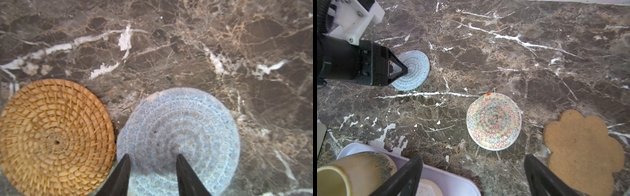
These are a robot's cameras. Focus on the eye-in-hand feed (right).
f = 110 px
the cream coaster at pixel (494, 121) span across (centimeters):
10.7
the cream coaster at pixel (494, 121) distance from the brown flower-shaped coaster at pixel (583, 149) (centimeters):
15.3
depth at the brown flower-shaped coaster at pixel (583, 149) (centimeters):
18.6
